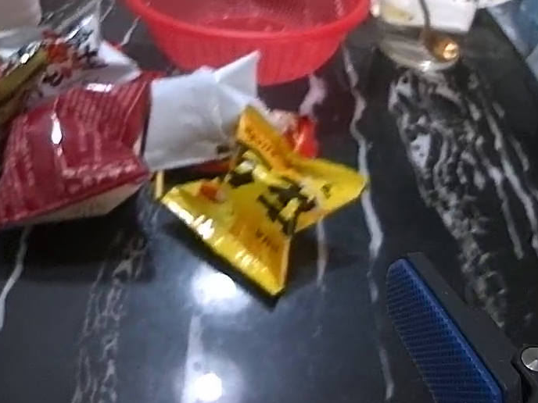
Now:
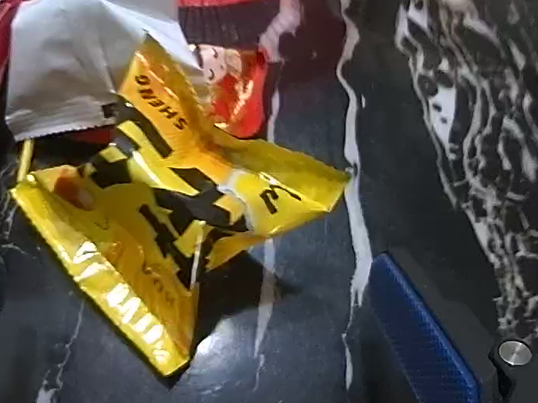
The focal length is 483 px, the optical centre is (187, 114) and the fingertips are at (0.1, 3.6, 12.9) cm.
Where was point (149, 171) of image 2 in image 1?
[264, 176]
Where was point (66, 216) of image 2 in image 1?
[205, 209]
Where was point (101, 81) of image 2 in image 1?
[217, 132]
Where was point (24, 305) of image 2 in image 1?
[173, 272]
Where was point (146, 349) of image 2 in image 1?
[258, 281]
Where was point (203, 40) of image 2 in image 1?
[272, 107]
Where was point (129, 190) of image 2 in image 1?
[252, 188]
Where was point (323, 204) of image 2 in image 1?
[353, 193]
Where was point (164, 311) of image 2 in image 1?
[269, 257]
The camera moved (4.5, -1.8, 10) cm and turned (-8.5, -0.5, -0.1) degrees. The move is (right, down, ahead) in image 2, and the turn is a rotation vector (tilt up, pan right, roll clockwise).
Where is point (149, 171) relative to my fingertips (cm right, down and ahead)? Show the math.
Same point in image 1: (264, 176)
Lens distortion: small
With the camera's turn undone = (264, 176) rotated by (8.5, 0.5, 0.1) degrees = (268, 104)
Disparity in x = 268 - 149 = 119 px
Pixels from centre = 268 - 187 = 81 px
Depth = (focal length * move right - pixels from centre * move ahead) / disparity = (483 * 4.5 - 81 * 10) / 119 = (2173.5 - 810) / 119 = 1363.5 / 119 = 11.5 cm
Right of the camera = (x - centre x) * depth / focal length = (149 - 187) * 11.5 / 483 = -0.9 cm
Down from the camera = (y - centre y) * depth / focal length = (171 - 114) * 11.5 / 483 = 1.4 cm
Offset = (right, down, depth) - fingertips = (-0.9, 1.4, 11.5) - (0.1, 3.6, 12.9) = (-1.0, -2.2, -1.4) cm
If I closed now, would that point be between the fingertips? no
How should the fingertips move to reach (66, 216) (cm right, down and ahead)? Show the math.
Same point in image 1: (205, 209)
Lens distortion: small
With the camera's turn undone = (205, 209) rotated by (8.5, 0.5, 0.1) degrees = (209, 136)
Disparity in x = 209 - 66 = 143 px
Pixels from centre = 209 - 187 = 22 px
Depth = (focal length * move right - pixels from centre * move ahead) / disparity = (483 * 4.5 - 22 * 10) / 143 = (2173.5 - 220) / 143 = 1953.5 / 143 = 13.7 cm
Right of the camera ≈ -3.5 cm
Down from the camera ≈ 3.0 cm
Offset = (right, down, depth) - fingertips = (-3.5, 3.0, 13.7) - (0.1, 3.6, 12.9) = (-3.6, -0.6, 0.8) cm
If I closed now, would that point be between the fingertips? maybe
